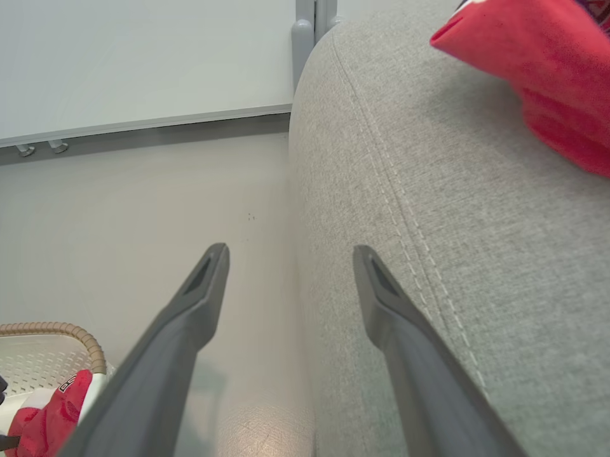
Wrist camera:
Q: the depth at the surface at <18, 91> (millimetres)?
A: 546
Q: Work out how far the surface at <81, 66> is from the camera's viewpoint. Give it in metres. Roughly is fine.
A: 0.54
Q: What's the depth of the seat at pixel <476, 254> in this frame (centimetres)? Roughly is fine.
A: 12
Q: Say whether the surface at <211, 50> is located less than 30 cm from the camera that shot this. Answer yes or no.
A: No.
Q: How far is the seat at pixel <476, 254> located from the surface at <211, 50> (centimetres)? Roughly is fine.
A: 61
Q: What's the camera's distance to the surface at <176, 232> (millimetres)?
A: 553
